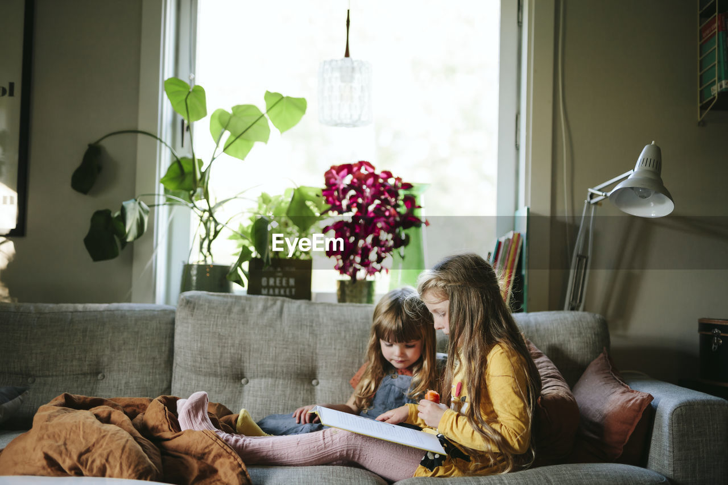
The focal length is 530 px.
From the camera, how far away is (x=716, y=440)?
1293 millimetres

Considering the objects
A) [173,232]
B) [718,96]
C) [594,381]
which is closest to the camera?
[594,381]

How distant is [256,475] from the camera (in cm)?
129

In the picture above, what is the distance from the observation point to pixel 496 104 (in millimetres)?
2420

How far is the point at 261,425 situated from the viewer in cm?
158

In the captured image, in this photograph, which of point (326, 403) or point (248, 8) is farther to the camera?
point (248, 8)

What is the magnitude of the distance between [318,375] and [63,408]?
0.72 meters

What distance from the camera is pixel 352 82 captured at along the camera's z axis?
209 centimetres

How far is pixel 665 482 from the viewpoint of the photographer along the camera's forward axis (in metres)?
1.26

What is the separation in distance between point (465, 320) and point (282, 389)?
698 millimetres

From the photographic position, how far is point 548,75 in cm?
224

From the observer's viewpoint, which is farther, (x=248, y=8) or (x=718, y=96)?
(x=248, y=8)

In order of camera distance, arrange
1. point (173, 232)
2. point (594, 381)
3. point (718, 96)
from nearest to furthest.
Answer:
point (594, 381) < point (718, 96) < point (173, 232)

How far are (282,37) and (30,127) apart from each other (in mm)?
1143

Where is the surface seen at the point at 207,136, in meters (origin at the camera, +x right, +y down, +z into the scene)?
(-0.71, -0.48, 2.41)

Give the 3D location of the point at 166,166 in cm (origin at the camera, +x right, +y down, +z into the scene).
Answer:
(-86, -33, 231)

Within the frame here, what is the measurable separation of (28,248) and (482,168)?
77.7 inches

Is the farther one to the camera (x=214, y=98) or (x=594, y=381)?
(x=214, y=98)

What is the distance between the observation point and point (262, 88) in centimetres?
242

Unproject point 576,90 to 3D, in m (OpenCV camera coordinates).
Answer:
(0.90, -0.64, 2.25)

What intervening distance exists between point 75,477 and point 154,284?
124cm

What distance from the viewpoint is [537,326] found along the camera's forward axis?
1779 millimetres

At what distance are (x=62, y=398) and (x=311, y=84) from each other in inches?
63.9
